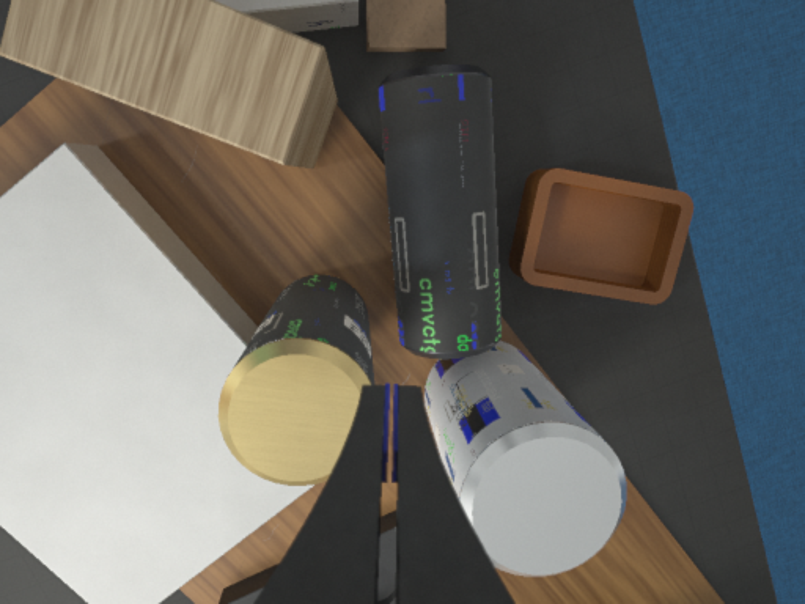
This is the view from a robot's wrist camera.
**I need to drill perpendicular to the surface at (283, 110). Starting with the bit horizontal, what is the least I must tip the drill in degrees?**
90

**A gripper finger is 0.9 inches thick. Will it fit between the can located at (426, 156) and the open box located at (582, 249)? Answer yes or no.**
No

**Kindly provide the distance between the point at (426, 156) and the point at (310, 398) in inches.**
4.9

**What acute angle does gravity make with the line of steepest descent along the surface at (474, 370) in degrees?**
0

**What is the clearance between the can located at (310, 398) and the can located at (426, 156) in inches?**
0.6

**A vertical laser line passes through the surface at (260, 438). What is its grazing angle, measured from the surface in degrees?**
90

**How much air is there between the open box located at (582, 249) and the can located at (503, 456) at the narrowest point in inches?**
1.5

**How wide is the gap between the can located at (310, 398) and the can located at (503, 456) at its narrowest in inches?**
1.6

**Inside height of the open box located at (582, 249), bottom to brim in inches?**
0.7

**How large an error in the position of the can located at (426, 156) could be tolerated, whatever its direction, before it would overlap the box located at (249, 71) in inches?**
0.8

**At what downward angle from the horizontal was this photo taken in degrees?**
77

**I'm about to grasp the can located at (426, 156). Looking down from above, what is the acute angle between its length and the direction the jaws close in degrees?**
84

